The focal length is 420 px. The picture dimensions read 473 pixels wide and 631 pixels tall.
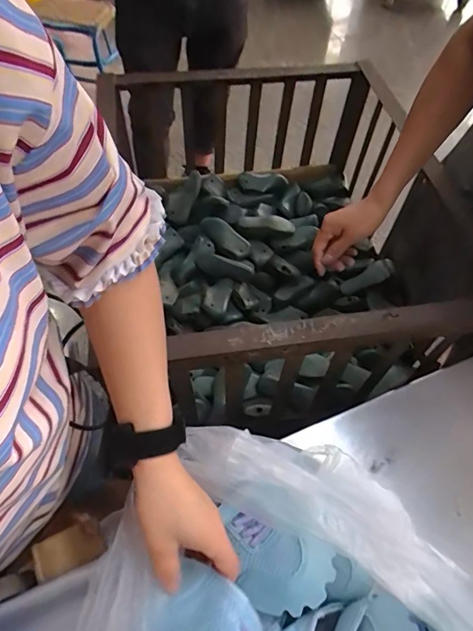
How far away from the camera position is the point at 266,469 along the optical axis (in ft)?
1.11

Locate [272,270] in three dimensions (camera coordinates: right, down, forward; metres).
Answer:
(0.091, -0.114, 1.057)

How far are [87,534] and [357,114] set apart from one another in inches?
39.48

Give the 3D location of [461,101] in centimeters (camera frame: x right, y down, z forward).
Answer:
(34.3, -32.6, 63.7)

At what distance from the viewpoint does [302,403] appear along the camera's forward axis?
81.1 cm

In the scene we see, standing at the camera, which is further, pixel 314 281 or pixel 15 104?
pixel 314 281

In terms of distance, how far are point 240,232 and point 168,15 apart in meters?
0.60

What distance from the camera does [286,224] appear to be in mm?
1069

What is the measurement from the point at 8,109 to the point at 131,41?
1.20m

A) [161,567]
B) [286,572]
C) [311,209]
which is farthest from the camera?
[311,209]

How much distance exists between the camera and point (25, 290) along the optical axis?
9.29 inches

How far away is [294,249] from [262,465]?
31.50 inches

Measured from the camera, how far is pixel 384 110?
33.28 inches

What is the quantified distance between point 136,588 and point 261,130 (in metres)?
1.06

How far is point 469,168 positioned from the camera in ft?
2.56

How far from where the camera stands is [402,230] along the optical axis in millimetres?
964

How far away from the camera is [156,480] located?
0.33m

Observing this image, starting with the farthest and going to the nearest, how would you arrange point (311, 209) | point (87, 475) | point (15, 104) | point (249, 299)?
1. point (311, 209)
2. point (249, 299)
3. point (87, 475)
4. point (15, 104)

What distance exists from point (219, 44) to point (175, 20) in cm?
12.8

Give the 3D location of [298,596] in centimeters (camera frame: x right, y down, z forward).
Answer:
(5.6, 25.5, 37.5)

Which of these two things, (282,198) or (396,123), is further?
(282,198)

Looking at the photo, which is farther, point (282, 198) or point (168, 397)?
point (282, 198)

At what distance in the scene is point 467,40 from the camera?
52.7 cm
